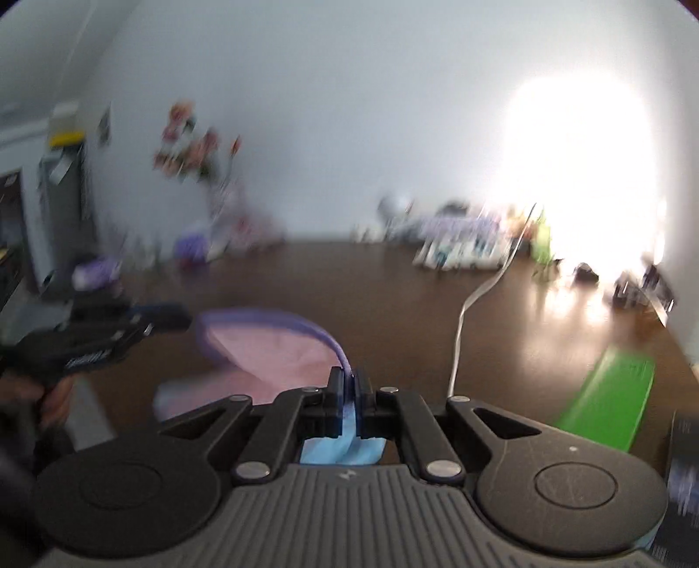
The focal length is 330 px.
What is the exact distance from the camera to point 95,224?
2.351 meters

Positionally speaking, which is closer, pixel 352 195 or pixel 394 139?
pixel 394 139

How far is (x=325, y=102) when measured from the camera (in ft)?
2.834

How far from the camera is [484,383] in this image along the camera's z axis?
25.7 centimetres

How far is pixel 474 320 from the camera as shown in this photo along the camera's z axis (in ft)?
1.204

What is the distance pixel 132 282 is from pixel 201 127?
2.497 ft

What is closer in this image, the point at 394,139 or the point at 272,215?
the point at 394,139

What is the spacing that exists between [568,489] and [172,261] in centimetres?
111.5

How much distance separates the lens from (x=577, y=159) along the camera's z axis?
22.88 inches

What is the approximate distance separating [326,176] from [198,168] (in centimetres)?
50.8

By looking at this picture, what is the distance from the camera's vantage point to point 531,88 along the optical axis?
57.2 cm

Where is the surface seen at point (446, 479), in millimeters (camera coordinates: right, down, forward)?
(18, 34, 52)

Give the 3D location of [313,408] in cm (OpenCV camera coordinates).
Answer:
(-1.1, 3.4, 9.3)

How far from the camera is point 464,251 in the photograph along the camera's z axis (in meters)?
0.565

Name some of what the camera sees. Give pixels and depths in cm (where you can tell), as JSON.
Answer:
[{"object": "small pink garment", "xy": [271, 349]}, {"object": "white cable", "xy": [457, 349]}, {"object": "flower vase", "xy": [218, 205], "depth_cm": 110.4}, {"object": "dark wooden table", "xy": [393, 297], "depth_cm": 46.2}]

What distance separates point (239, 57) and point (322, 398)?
4.364 feet

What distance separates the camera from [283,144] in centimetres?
98.7

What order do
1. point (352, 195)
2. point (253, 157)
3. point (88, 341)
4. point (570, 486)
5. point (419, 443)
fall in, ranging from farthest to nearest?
point (253, 157), point (352, 195), point (88, 341), point (419, 443), point (570, 486)
